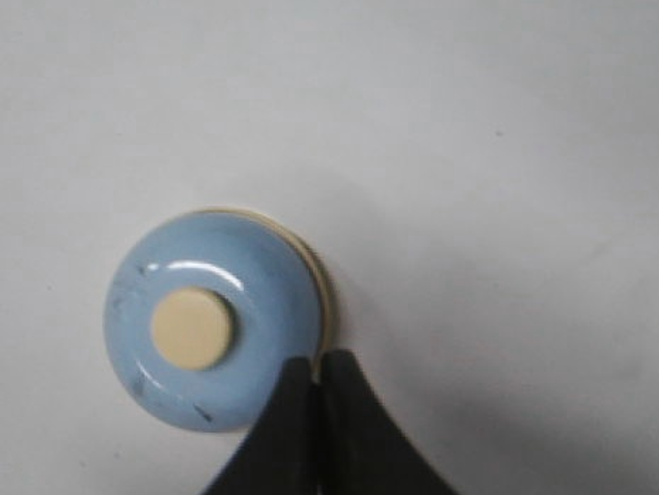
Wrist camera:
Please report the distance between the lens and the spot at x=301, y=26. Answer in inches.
That's 8.7 inches.
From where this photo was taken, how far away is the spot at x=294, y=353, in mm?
It's roughly 191 millimetres from the lens.
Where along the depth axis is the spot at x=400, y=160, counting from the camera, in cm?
I'd say 21.8 centimetres.
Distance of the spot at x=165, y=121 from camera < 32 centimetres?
yes
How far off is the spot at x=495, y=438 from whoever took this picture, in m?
Maybe 0.215 metres.
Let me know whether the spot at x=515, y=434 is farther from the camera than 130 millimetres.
yes
